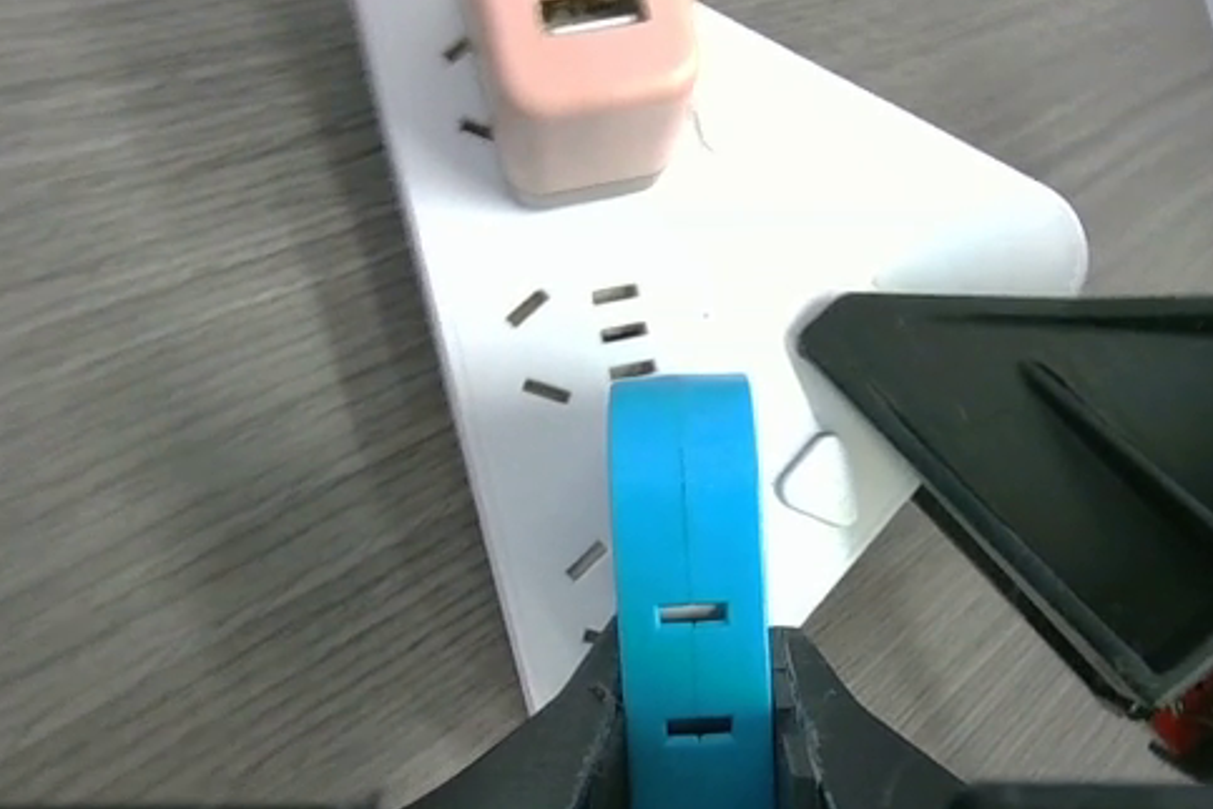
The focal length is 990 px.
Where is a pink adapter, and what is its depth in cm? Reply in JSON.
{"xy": [578, 46], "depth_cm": 11.4}
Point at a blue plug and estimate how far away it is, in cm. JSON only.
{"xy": [684, 498], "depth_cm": 11.4}
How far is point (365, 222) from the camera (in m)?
0.175
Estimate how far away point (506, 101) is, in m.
0.116
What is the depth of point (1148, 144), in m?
0.343
